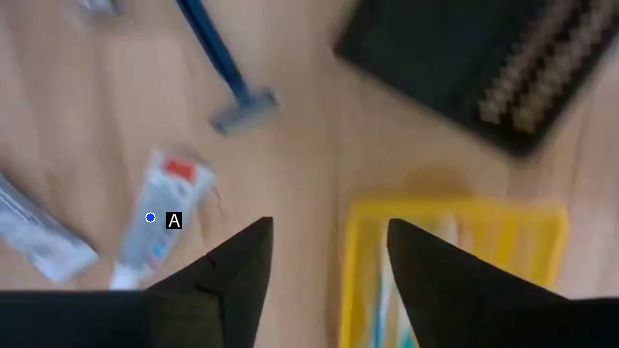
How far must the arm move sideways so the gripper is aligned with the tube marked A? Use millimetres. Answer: left by 104
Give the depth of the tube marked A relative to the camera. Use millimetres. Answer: 186
